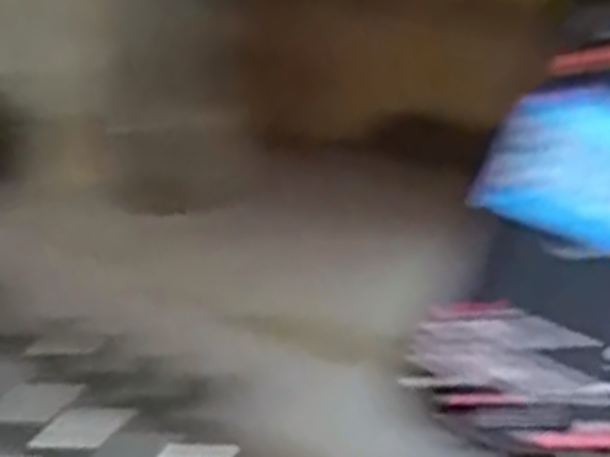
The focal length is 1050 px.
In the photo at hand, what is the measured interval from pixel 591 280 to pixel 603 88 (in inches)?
2.82

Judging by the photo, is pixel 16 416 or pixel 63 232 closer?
pixel 16 416

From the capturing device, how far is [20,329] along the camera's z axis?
44.5 centimetres

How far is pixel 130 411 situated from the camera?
1.340ft

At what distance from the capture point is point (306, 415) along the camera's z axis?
1.356ft

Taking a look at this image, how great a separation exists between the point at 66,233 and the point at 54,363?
9.6cm

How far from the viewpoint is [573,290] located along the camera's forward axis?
37.5 centimetres

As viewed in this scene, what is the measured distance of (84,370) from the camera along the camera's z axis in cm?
42.6

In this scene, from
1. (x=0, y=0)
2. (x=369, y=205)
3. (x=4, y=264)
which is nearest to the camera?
(x=4, y=264)

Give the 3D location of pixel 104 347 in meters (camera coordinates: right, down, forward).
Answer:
(-0.084, 0.050, 0.436)

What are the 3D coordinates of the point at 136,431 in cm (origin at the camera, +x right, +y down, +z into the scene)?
(-6.5, 7.8, 40.1)

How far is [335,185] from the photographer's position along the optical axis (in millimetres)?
546

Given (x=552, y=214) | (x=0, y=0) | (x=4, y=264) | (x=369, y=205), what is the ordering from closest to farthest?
1. (x=552, y=214)
2. (x=4, y=264)
3. (x=369, y=205)
4. (x=0, y=0)

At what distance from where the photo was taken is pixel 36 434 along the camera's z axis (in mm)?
393

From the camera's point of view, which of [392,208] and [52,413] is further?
[392,208]

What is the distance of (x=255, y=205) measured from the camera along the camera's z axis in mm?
544

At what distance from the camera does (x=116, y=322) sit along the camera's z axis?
1.477 ft

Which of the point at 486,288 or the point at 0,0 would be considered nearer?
the point at 486,288

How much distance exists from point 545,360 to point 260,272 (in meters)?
0.161

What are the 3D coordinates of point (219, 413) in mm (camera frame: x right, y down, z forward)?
(-33, 72, 412)

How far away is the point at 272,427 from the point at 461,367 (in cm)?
7.8

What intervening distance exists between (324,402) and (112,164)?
0.206 metres

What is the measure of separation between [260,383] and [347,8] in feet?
0.668
